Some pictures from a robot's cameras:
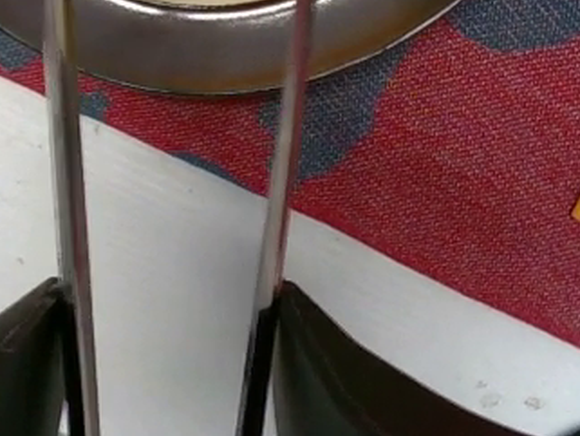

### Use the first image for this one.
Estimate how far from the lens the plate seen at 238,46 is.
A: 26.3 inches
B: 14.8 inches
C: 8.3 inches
C

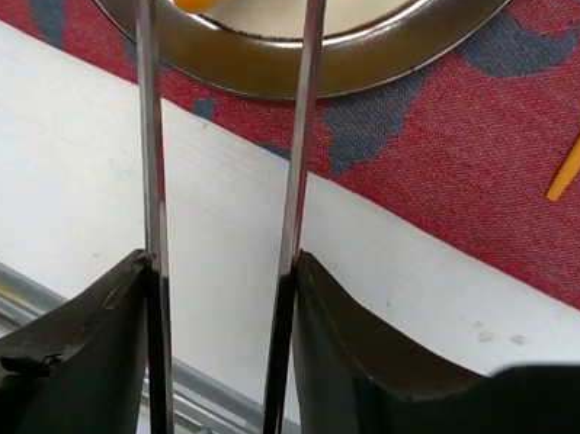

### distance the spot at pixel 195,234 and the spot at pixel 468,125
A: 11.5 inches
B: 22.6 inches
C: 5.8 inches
C

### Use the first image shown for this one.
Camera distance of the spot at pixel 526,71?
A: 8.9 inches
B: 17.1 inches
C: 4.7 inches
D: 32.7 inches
A

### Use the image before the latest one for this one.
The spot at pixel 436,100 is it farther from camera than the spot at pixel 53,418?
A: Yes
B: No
A

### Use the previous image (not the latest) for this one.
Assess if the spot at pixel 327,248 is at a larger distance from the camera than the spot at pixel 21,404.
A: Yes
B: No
A

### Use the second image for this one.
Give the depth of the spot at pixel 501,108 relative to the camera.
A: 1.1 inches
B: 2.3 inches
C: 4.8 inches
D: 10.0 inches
D

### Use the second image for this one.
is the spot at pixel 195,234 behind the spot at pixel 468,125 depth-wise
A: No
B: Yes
B

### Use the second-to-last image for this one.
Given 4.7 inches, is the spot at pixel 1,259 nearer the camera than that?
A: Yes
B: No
B

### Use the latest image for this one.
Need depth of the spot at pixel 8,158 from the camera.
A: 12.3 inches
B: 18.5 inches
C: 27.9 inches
A

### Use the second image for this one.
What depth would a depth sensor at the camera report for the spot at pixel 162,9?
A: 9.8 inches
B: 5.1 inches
A

